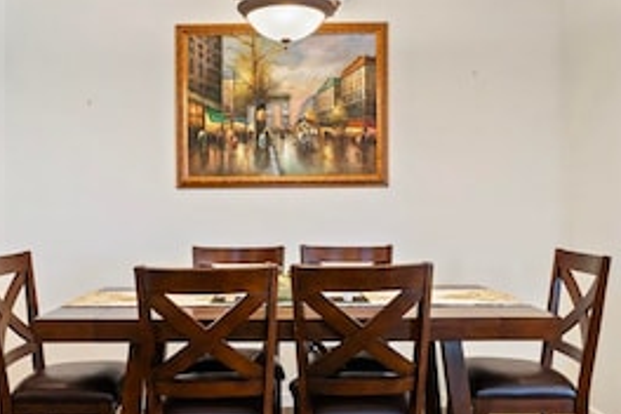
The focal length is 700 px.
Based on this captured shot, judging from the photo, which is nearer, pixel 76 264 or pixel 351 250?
pixel 351 250

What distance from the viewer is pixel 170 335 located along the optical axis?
2232mm

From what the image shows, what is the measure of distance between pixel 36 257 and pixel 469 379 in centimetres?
288

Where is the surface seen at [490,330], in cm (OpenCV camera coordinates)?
(60, 42, 238)

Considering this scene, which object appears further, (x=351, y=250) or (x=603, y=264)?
(x=351, y=250)

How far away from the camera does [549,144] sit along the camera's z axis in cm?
444

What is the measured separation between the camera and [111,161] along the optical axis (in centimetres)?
435

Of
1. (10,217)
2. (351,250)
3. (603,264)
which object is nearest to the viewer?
(603,264)

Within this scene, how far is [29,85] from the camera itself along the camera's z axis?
4.33 metres

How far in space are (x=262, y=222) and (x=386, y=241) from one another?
791 mm

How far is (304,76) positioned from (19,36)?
5.91 ft

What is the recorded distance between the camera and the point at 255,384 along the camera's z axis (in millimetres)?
2207

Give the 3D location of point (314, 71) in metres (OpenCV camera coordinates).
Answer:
(0.01, -0.84, 4.35)

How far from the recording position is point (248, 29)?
4323mm

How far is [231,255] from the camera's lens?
3.43 meters

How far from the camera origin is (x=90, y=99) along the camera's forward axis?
434cm

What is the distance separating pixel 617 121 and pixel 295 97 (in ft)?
6.00

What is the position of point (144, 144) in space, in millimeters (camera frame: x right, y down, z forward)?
(-1044, -388, 4346)

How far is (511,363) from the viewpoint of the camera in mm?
2857

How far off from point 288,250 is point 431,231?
908 millimetres

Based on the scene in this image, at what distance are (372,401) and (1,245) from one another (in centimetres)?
290

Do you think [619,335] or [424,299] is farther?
[619,335]

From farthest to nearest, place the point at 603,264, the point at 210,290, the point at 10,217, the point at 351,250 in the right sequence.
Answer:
the point at 10,217, the point at 351,250, the point at 603,264, the point at 210,290
